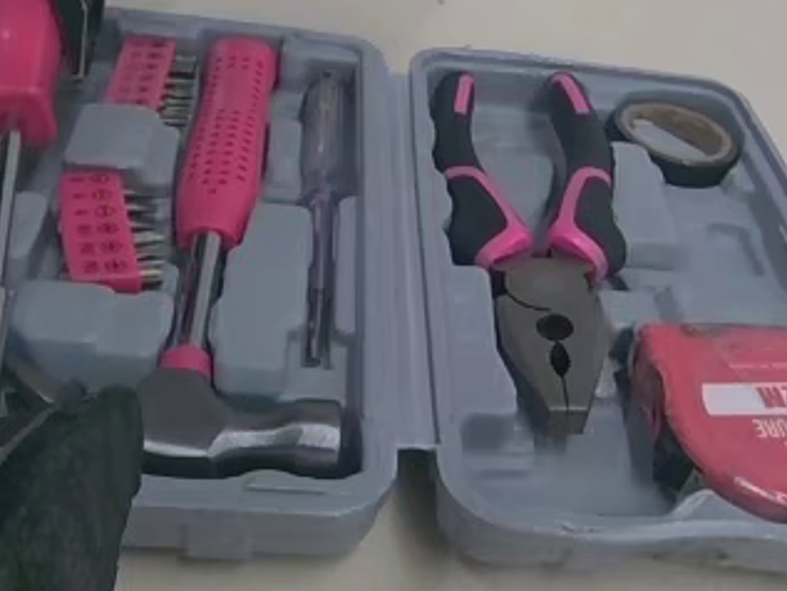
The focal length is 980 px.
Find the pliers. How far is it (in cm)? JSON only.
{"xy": [554, 338], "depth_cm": 24.8}
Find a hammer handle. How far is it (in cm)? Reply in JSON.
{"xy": [224, 165], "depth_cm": 27.1}
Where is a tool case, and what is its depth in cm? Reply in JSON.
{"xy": [738, 252], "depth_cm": 29.0}
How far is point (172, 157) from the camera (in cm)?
27.4
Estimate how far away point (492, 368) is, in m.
0.232
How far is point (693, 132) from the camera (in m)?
0.337
